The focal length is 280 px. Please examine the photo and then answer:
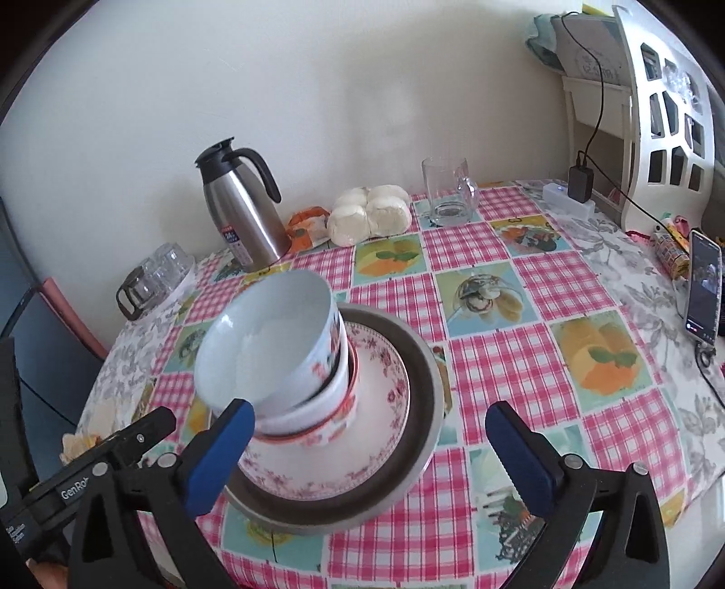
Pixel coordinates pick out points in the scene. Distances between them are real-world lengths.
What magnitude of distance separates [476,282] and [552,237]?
18.3 centimetres

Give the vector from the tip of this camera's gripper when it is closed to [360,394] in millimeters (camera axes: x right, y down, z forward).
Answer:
(-7, 34, 127)

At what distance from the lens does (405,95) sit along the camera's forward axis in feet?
1.500

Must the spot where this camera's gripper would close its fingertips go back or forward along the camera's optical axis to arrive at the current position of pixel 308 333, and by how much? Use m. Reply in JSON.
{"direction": "forward", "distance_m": 0.056}

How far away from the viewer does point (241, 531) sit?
0.203 m

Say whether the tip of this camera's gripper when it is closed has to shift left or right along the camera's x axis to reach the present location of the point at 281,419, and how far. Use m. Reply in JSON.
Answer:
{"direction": "left", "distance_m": 0.052}

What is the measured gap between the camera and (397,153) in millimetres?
561

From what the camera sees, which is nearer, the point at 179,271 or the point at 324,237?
the point at 324,237

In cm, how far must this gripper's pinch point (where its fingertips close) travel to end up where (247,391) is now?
8.9

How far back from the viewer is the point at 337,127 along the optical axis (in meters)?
0.514

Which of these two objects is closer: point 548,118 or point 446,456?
point 446,456

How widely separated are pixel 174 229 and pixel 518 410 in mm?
930

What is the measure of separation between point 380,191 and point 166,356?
51.8cm

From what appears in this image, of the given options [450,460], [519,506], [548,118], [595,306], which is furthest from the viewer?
[548,118]

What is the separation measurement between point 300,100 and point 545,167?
0.620 metres

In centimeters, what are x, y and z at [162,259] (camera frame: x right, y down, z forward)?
(-55.0, -16.2, 59.0)

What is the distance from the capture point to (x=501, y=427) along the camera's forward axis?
0.294 feet

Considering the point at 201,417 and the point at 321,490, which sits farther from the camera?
the point at 201,417

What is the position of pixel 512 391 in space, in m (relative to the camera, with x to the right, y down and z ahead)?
(0.145, 0.071, 0.246)

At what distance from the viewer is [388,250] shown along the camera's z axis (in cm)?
45.5

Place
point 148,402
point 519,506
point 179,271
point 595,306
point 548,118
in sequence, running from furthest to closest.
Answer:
1. point 179,271
2. point 548,118
3. point 148,402
4. point 595,306
5. point 519,506

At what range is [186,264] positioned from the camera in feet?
2.169

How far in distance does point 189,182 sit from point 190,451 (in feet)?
2.570

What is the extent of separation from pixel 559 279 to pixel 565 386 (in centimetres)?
16.6

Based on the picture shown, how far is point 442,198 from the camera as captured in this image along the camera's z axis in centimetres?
43.7

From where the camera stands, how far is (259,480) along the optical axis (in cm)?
19.1

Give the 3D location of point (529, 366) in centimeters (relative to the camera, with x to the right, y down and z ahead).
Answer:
(17.1, 5.0, 25.6)
